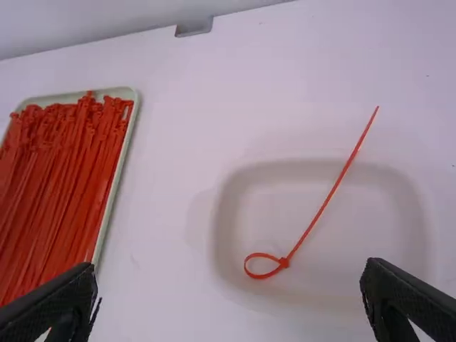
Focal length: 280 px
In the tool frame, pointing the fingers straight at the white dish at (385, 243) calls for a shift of 14 centimetres right and 10 centimetres down.
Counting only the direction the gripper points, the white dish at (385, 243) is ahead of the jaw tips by 13 centimetres.
